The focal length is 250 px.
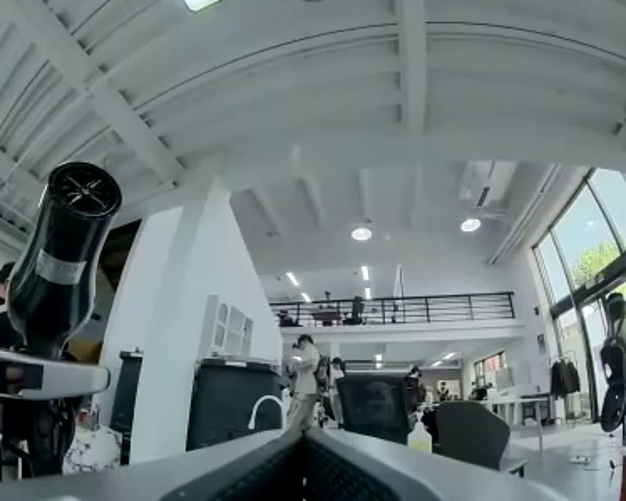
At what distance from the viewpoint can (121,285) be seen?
1.789 metres

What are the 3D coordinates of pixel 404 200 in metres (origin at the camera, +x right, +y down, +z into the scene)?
(2.332, -1.335, 6.430)

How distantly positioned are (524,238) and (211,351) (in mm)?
7480

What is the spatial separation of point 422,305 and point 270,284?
4.654 m

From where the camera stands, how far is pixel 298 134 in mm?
1884

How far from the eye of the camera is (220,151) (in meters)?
2.024

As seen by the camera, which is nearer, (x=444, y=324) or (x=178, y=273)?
(x=178, y=273)

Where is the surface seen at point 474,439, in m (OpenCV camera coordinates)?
(0.837, 0.911, 0.925)

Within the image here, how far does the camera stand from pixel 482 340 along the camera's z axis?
602.8 centimetres

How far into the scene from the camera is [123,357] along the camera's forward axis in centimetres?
151.5

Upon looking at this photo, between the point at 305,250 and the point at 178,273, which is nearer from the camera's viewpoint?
the point at 178,273

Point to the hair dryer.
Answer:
(66, 252)

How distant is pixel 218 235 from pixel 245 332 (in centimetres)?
200.7

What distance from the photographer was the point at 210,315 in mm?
2705

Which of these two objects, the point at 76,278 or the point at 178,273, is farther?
the point at 178,273

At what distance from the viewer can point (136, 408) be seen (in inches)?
40.88

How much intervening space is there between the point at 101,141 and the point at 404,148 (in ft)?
7.960

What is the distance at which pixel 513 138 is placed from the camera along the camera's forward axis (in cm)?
146.2
